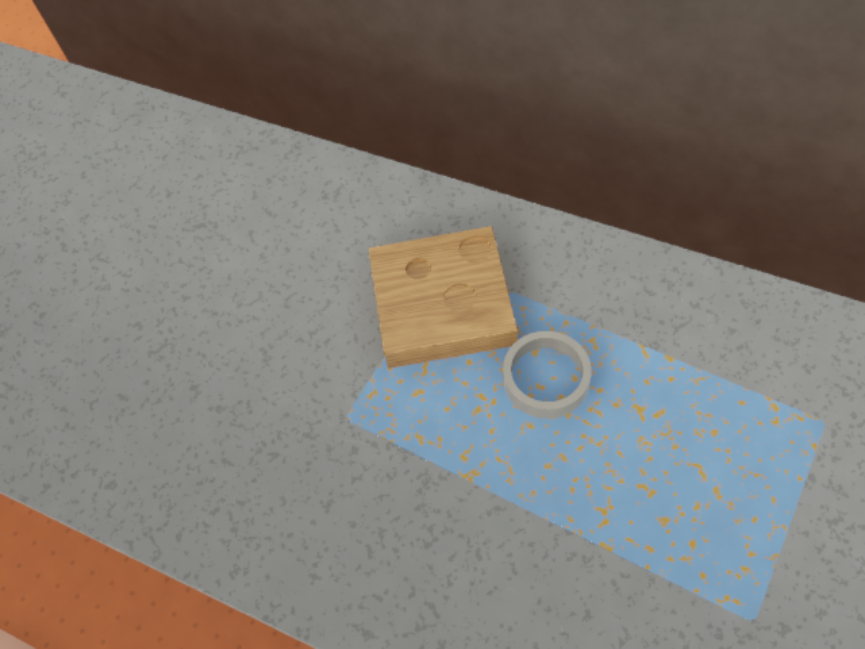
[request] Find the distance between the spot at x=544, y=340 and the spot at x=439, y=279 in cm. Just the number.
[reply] 14
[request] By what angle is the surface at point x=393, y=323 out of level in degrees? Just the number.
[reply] 0
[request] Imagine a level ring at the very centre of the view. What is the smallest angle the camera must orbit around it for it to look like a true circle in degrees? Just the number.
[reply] 30
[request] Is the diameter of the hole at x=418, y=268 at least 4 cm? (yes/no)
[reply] no
